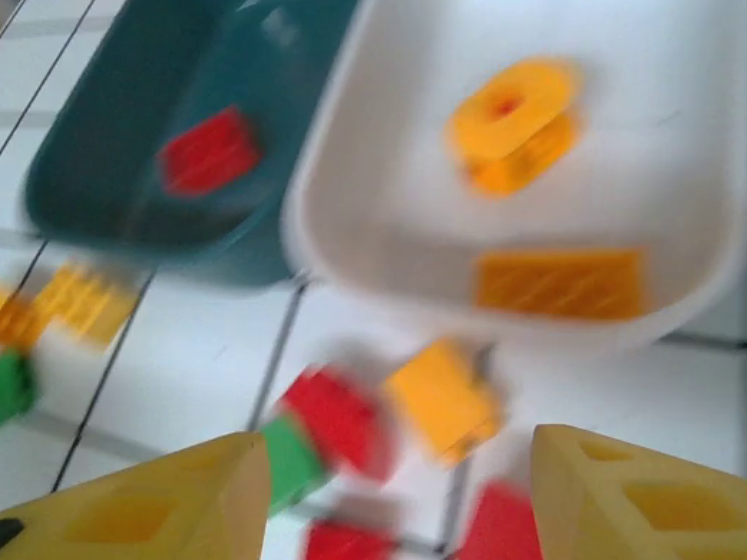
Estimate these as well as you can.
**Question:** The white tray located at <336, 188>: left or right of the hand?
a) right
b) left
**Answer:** b)

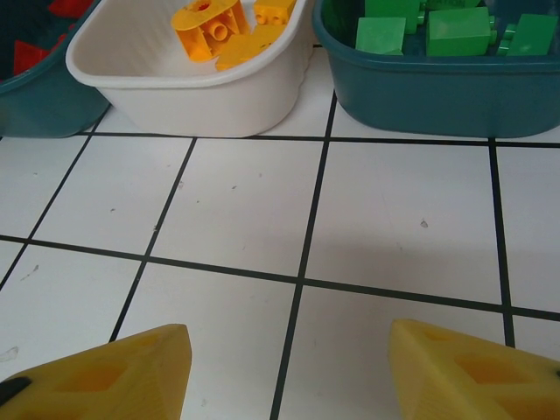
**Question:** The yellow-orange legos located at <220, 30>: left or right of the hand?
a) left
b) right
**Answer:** a)

